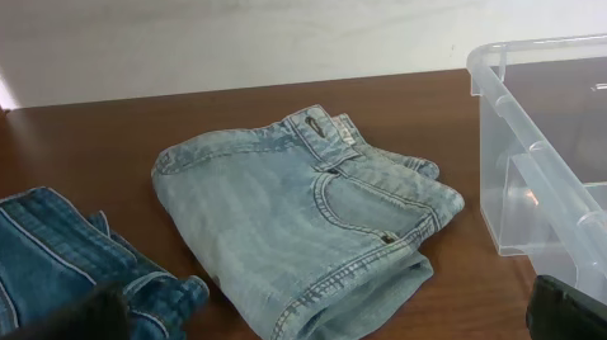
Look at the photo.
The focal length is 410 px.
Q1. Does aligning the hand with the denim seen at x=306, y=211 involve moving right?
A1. No

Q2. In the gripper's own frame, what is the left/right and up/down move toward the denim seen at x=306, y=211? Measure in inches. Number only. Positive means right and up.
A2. [-0.8, -4.5]

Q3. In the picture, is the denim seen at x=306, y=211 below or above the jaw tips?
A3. Above

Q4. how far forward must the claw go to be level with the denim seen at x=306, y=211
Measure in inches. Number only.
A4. 8.2

